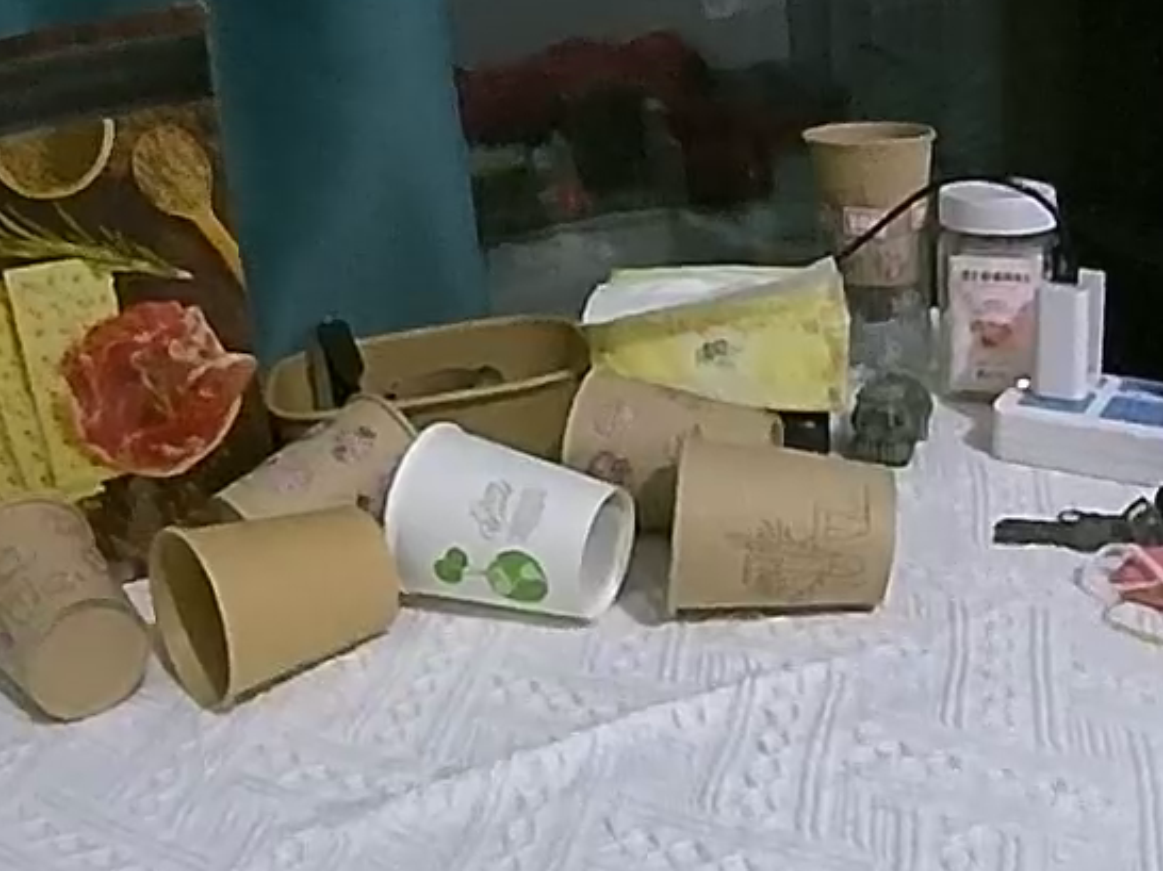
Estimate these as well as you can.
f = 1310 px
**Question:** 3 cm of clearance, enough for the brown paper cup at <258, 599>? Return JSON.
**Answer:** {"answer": false}

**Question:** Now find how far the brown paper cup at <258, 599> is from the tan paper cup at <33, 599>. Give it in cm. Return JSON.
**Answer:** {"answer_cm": 9.2}

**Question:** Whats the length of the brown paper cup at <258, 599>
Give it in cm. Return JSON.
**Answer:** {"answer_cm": 10.0}

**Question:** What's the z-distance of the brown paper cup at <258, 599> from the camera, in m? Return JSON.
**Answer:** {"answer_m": 0.474}

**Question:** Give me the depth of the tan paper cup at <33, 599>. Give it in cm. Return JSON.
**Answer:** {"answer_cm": 48.3}

